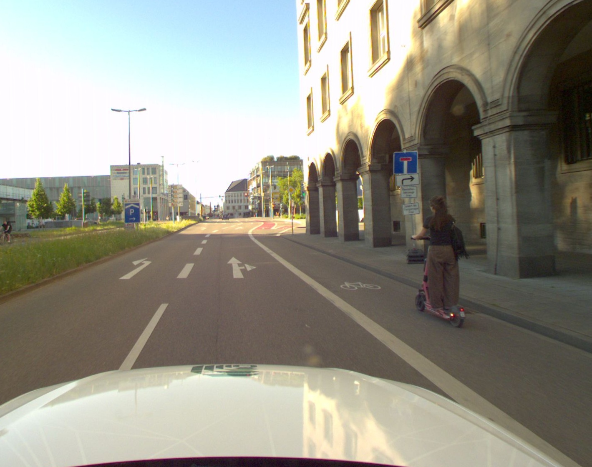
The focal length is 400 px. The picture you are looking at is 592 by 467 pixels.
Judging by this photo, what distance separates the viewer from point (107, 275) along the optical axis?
9664 mm

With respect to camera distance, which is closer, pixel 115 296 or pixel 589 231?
pixel 115 296

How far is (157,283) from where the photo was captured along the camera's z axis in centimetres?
879

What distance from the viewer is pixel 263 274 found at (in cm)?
1038

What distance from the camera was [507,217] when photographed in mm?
8965

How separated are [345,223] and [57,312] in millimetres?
14999

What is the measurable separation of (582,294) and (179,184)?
154ft

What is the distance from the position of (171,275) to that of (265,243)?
38.5 ft

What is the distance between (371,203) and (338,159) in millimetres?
4600

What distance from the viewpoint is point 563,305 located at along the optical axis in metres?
6.57

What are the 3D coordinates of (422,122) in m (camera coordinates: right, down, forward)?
(3.37, -3.07, 11.96)

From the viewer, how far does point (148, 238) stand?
70.1 ft

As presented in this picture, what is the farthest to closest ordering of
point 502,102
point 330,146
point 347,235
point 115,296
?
point 330,146 → point 347,235 → point 502,102 → point 115,296

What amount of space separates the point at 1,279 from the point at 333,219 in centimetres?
1808

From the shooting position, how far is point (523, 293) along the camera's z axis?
735 cm

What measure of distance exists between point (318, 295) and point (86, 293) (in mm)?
4508

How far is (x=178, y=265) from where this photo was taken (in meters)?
12.1

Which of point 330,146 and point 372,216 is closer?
point 372,216

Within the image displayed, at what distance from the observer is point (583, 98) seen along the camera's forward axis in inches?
475

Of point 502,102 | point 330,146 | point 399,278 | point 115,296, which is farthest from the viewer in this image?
point 330,146

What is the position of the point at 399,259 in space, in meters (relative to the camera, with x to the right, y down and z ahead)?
(2.74, 0.68, 12.09)

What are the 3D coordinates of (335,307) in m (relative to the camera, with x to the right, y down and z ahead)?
(0.57, 1.19, 6.96)

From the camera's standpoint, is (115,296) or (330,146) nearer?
(115,296)
